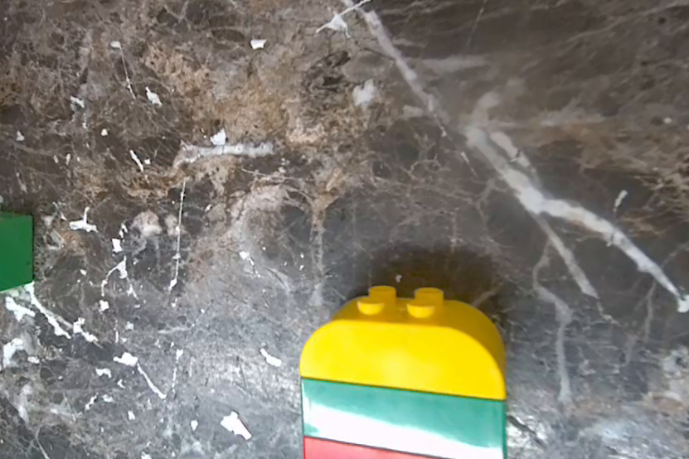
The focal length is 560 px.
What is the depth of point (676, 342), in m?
0.169
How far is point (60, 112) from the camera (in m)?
0.261
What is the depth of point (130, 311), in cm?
25.4
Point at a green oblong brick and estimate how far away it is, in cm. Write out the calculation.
Location: (455, 427)
Opposite edges: (303, 411), (505, 434)
Span in the image = sqrt((505 - 303)^2 + (434 - 411)^2) = 203 px
True span ≈ 6.2 cm
Distance = focal length * true span / span in the image = 560 * 6.2 / 203 = 17.1 cm
